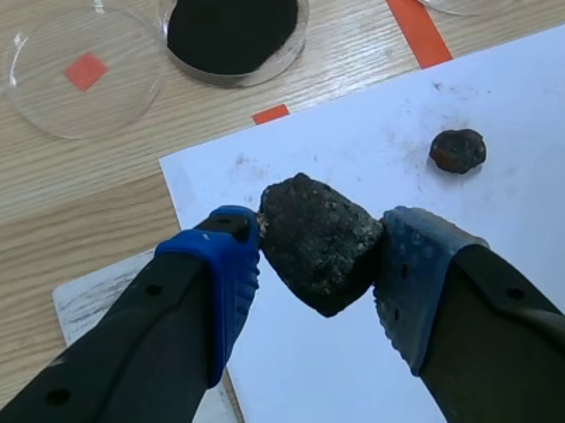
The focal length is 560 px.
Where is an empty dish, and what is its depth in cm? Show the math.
Location: (85, 70)
Edges: (16, 105), (158, 37)
Apparent size = √((158 - 16)² + (105 - 37)²) = 157 px
Physical size ≈ 9.2 cm
Distance = focal length × physical size / apparent size = 560 × 9.2 / 157 = 32.8 cm
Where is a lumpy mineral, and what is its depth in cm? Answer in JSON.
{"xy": [315, 235], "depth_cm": 13.9}
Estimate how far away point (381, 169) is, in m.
0.290
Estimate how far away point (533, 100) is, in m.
0.303
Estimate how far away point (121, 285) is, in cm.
26.9
